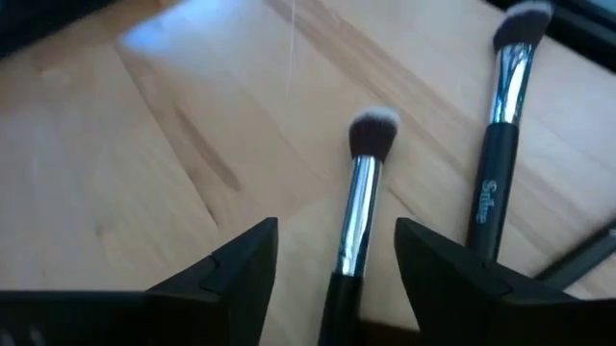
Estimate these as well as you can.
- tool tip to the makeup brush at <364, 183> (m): 0.03
